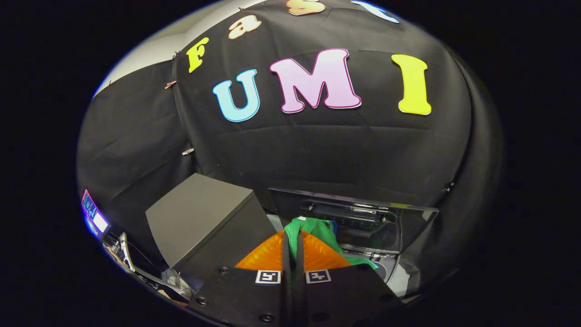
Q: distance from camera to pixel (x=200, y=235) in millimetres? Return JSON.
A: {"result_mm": 218}
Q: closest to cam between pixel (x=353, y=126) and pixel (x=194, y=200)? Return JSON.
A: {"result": "pixel (x=194, y=200)"}
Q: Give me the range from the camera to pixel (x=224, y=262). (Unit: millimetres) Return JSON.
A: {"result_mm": 245}
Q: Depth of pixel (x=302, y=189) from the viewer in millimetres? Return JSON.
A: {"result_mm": 913}
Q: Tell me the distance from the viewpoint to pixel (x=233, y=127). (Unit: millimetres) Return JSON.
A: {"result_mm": 811}
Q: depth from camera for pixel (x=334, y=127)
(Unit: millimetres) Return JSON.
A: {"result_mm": 615}
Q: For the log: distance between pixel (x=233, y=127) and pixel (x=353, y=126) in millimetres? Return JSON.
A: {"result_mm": 668}
